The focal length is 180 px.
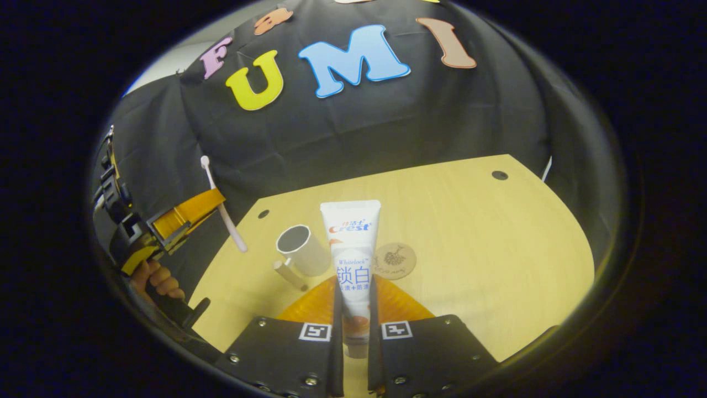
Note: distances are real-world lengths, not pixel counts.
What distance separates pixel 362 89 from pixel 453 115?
1.103 feet

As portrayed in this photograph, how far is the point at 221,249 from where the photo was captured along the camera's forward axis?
54.3 cm

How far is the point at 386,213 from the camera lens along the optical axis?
45.4 centimetres

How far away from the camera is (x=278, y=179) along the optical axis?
0.828 m

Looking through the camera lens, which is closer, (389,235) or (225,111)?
(389,235)

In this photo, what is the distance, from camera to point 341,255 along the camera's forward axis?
12.5 cm

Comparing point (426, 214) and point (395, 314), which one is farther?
point (426, 214)

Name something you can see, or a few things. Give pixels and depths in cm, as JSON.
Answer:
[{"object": "wooden table", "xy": [496, 249], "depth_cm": 25.2}, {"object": "white toothpaste tube", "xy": [352, 244], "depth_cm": 12.5}, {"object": "round brown coaster", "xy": [394, 260], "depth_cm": 32.4}, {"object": "grey cup", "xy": [302, 250], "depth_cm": 29.0}]

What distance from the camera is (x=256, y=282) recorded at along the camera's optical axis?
1.188 feet

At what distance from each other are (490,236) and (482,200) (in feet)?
0.430

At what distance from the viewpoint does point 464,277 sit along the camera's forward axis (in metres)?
0.239

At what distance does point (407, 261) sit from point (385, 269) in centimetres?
4.6

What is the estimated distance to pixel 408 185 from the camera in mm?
534

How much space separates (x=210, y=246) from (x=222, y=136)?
71.1 centimetres

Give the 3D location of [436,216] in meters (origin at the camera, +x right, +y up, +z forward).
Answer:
(0.194, -0.034, 0.387)

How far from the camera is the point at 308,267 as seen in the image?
0.318m

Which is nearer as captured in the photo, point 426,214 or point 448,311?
point 448,311

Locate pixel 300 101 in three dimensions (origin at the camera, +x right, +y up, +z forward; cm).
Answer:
(-21.7, 46.8, 58.4)
